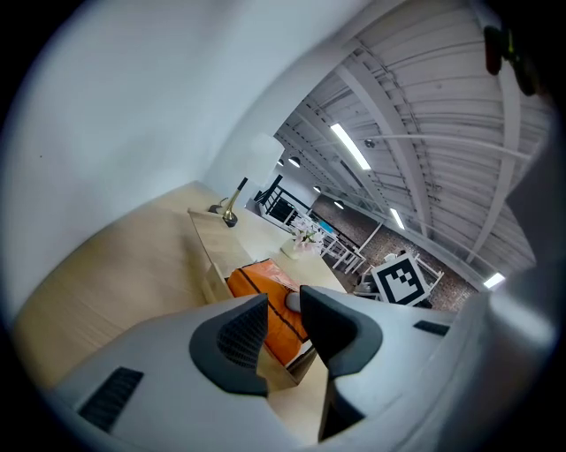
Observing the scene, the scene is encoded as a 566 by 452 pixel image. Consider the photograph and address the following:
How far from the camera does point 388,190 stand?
3.456 m

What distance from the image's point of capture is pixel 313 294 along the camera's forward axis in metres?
0.093

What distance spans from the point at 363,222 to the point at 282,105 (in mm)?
4652

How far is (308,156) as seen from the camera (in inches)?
175.73

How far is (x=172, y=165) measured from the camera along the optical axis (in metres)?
0.353

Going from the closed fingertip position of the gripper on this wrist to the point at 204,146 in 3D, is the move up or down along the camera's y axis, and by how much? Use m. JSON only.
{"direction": "up", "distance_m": 0.418}

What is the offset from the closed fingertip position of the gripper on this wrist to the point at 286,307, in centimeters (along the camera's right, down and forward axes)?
(-0.7, 6.7, 6.2)

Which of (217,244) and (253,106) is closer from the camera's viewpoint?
(217,244)

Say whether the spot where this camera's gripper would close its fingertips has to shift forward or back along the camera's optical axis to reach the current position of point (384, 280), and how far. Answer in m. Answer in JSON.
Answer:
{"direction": "forward", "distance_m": 0.024}

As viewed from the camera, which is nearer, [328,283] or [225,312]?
[225,312]

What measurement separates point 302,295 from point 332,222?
5.096m

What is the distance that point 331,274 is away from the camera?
2.613 ft

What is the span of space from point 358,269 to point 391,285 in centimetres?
504.1

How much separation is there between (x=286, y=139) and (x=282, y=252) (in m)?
4.945

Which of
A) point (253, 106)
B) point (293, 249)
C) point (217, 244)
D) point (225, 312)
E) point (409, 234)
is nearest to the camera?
point (225, 312)

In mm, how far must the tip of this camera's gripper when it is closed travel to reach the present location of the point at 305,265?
612

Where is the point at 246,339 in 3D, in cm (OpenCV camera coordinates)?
(-2.6, 7.7, 7.0)

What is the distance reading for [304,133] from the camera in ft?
13.142

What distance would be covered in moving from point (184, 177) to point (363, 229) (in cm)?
506.9

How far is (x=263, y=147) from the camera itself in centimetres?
42.3

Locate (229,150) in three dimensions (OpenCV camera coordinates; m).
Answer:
(-0.428, -0.559, 0.905)

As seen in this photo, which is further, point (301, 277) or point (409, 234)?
point (409, 234)

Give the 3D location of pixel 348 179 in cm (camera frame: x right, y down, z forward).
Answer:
(222.1, -154.0, 431.7)

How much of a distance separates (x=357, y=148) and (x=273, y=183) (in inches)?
109.40

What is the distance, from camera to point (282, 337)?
14.7cm

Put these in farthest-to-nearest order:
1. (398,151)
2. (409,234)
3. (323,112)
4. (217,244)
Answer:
(409,234)
(323,112)
(398,151)
(217,244)

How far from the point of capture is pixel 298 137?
4.340 meters
